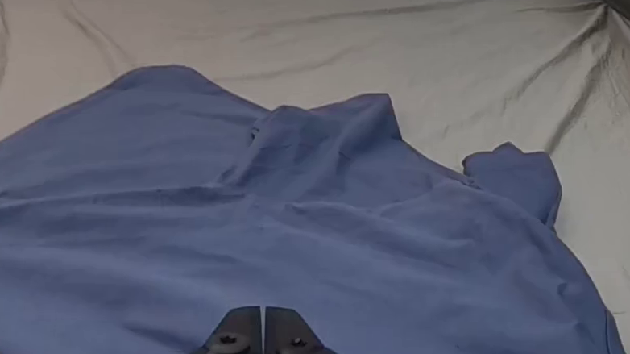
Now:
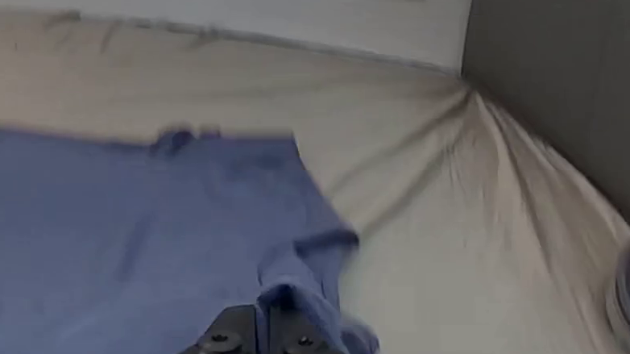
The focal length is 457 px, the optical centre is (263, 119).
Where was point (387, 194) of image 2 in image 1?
[563, 101]
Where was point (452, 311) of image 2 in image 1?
out of view
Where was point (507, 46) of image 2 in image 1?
out of view
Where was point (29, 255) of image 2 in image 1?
[280, 158]
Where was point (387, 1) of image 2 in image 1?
out of view
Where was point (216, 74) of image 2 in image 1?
out of view
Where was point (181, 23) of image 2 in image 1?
out of view
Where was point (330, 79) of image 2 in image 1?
out of view
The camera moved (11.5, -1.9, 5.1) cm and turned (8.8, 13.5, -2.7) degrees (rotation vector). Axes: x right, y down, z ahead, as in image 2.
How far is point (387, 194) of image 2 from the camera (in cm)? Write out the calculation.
Same point in image 1: (563, 101)
Lens distortion: too large to triangulate
Depth: about 57.5 cm
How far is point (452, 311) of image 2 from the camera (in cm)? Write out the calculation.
Same point in image 1: out of view, so can't triangulate
Depth: about 37.3 cm
